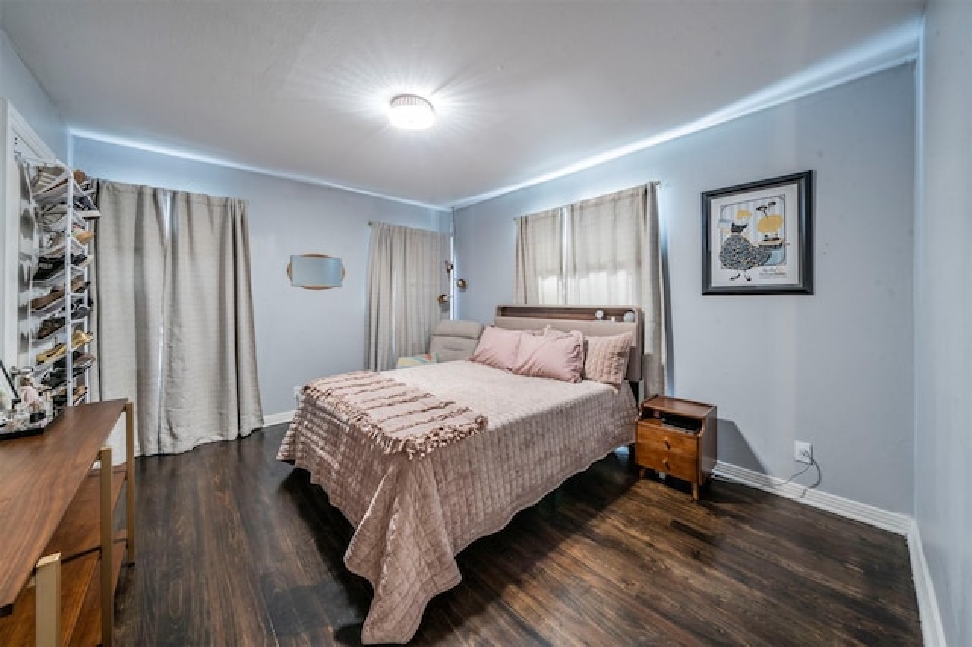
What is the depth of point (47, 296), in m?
2.06
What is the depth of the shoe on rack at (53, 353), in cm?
208.6
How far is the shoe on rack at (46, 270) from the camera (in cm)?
210.0
